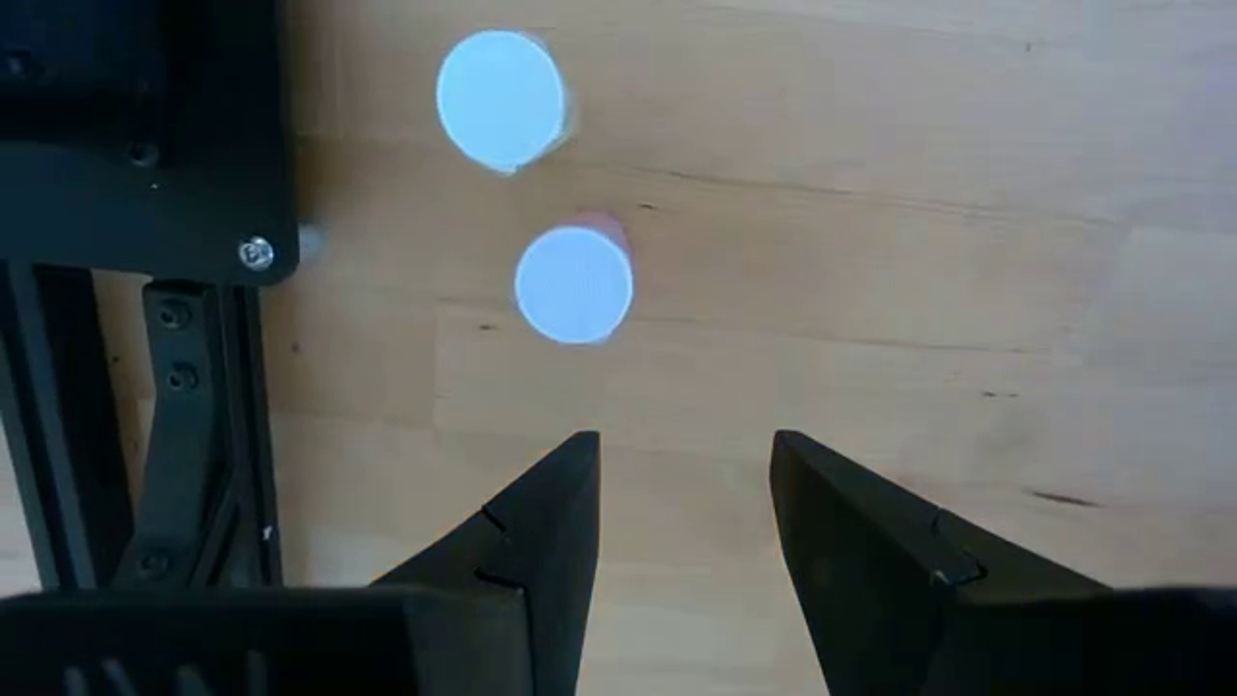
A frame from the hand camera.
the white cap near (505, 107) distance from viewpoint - 12.9 centimetres
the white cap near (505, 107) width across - 2.6 centimetres
